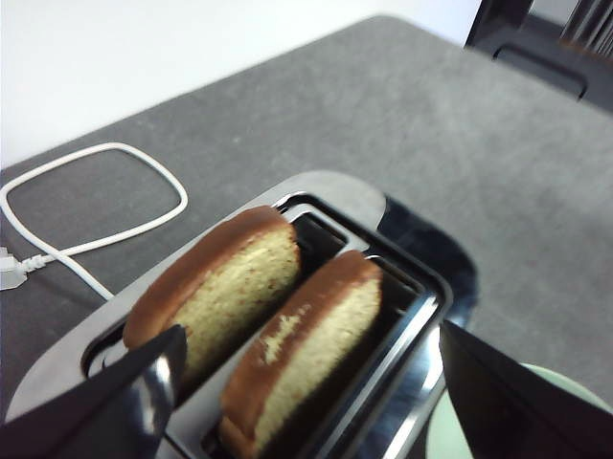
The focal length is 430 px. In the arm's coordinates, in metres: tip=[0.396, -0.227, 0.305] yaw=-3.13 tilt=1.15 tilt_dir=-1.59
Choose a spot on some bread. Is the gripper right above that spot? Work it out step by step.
Bread: at (324, 319)
Spot straight below the gripper: (302, 454)
Error right in the image ~ 0.006 m
Error up in the image ~ 0.040 m
Image right, in the arm's axes = (cos(yaw), sin(yaw)) = (cos(-3.13), sin(-3.13)) = (-1.000, -0.012)
Image up, in the arm's axes = (-sin(yaw), cos(yaw)) = (0.012, -1.000)
Move = error right * image right + error up * image up = 0.006 * (-1.000, -0.012) + 0.040 * (0.012, -1.000) = (-0.006, -0.040) m
Goal = tip + move = (0.396, -0.227) + (-0.006, -0.040) = (0.390, -0.267) m
Distance to move = sqrt((-0.006)**2 + (-0.040)**2) = 0.040 m
Lined up (within 0.02 m)? 0.040 >= 0.02, so no
